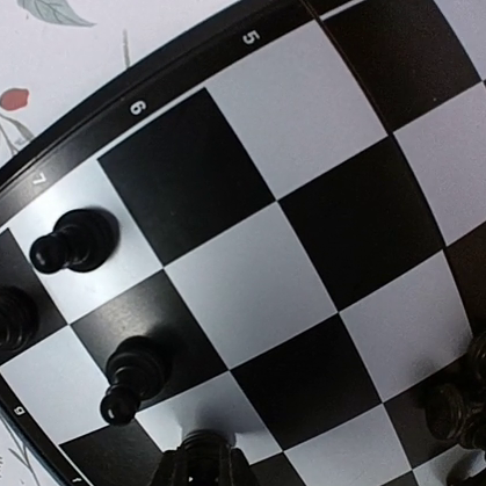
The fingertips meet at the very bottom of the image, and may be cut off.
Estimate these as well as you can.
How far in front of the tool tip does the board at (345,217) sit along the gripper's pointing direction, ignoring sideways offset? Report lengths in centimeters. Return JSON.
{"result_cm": 2.2}

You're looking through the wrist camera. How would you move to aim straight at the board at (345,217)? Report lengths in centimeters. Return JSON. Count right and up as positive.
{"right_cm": 3.4, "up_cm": 5.9}

